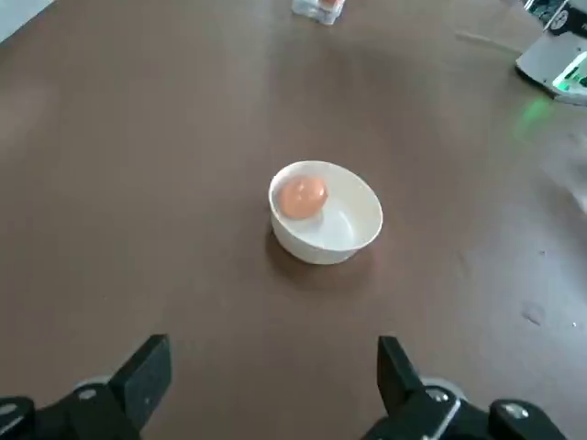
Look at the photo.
Not the pixel distance, the real one: how far is point <405, 384> from point <269, 48>?
Options: 0.42 m | 1.51 m | 0.99 m | 0.65 m
0.65 m
Is it more than 0.29 m from the camera to point <216, 15>?
Options: Yes | No
Yes
Camera-to-point <282, 293> range?
Options: 0.34 m | 0.62 m
0.34 m
Report the point-to-point distance between point <282, 293> and point <216, 15>.
Options: 0.95 m | 0.58 m | 1.57 m
0.58 m
Which object, point <269, 48> or point <29, 82>, has more distance to the camera?
Options: point <269, 48> | point <29, 82>
point <269, 48>
Which one is more distant from the lens: point <405, 384> or point <446, 345>?
Options: point <446, 345> | point <405, 384>
point <446, 345>
Give me the depth of point <289, 270>.
Options: 0.36 m | 0.10 m | 0.67 m | 0.19 m
0.36 m
